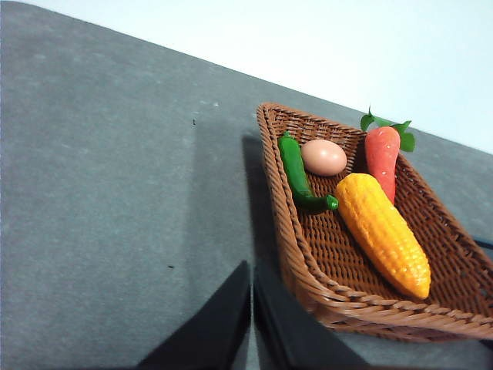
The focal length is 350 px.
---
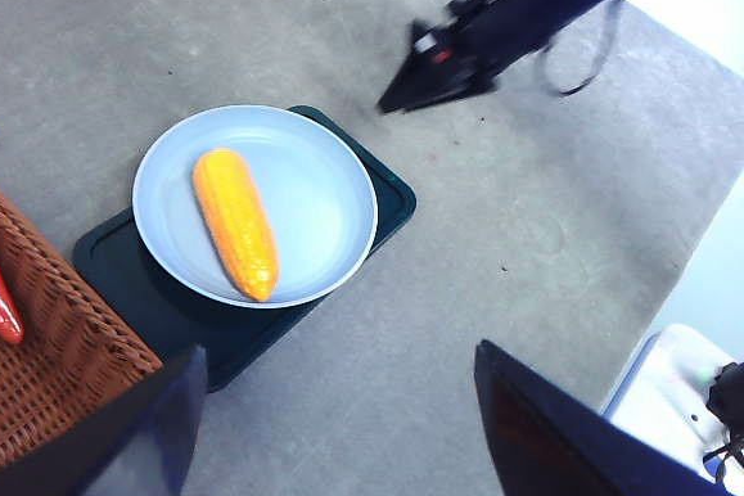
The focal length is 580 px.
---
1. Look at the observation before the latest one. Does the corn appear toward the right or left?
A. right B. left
A.
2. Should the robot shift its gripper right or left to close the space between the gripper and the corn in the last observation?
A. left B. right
A.
